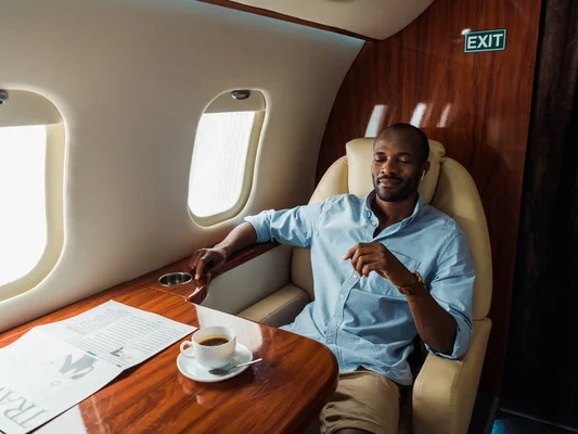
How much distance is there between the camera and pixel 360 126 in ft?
8.52

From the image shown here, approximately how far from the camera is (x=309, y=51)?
218cm

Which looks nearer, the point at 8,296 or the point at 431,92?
the point at 8,296

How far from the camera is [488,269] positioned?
180 centimetres

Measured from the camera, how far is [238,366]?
122 cm

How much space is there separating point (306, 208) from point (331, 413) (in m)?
0.90

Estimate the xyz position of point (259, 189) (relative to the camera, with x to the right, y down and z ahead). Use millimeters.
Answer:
(-148, -141, 2480)

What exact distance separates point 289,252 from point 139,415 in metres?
1.38

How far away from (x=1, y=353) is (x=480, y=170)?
1967 millimetres

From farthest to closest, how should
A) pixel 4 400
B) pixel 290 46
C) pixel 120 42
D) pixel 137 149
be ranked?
pixel 290 46
pixel 137 149
pixel 120 42
pixel 4 400

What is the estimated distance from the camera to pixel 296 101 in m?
2.41

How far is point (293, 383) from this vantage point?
119cm

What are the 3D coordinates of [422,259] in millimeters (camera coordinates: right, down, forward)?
(476, 153, 1738)

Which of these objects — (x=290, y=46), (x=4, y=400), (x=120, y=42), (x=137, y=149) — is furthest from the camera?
(x=290, y=46)

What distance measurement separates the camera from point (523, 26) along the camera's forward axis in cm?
202

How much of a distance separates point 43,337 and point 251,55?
1.22 metres

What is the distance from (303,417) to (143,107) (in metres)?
1.11

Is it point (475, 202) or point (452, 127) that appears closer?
point (475, 202)

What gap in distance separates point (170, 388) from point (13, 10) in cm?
94

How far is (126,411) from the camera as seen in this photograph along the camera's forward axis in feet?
3.60

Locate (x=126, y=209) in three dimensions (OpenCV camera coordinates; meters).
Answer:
(-0.59, -0.03, 1.78)

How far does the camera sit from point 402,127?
6.06 ft
